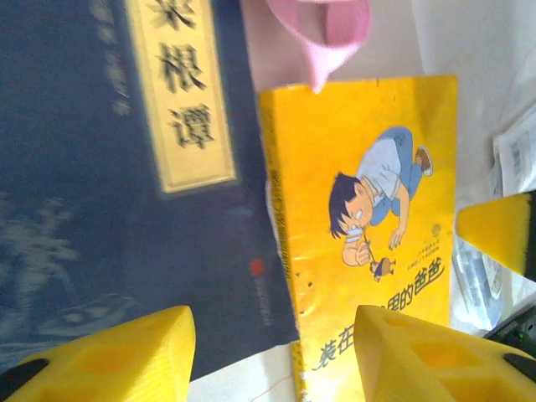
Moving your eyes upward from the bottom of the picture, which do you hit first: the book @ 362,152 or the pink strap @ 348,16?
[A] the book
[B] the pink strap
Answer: A
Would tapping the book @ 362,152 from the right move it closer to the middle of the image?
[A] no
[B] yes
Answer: B
